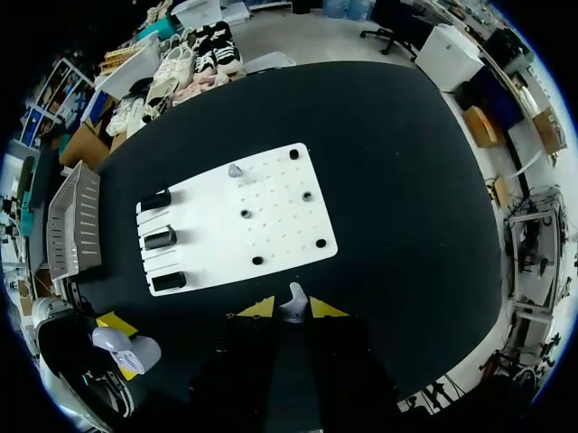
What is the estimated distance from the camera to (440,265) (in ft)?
0.770

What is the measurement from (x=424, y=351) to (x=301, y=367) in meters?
0.222

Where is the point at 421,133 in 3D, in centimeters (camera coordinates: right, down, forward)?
(23.0, -16.6, 25.5)

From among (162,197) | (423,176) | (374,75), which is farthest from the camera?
(374,75)

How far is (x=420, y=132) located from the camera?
25.5 cm

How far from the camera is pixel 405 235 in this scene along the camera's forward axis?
0.240 metres

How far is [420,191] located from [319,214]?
0.169 m

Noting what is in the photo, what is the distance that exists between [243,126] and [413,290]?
0.361 meters

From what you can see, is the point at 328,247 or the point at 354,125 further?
the point at 354,125

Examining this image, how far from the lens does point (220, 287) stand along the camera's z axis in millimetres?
241

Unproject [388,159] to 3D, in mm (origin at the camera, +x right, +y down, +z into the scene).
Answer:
(145, -102, 251)

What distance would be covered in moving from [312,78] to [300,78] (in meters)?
0.023

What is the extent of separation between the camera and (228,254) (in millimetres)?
237

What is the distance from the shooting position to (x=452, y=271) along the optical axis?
0.233m

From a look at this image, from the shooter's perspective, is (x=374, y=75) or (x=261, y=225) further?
(x=374, y=75)

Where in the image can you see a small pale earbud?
(294, 299)

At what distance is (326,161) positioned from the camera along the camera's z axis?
252mm

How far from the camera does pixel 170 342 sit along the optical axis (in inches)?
9.22
